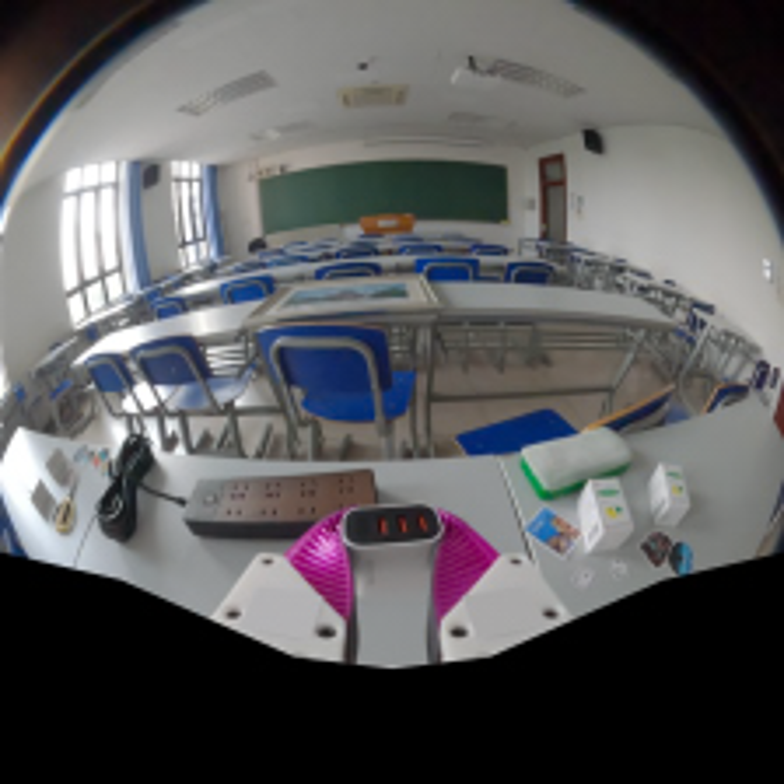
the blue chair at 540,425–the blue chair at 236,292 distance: 185.7 cm
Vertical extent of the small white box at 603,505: 4.6 cm
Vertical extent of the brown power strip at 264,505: 3.4 cm
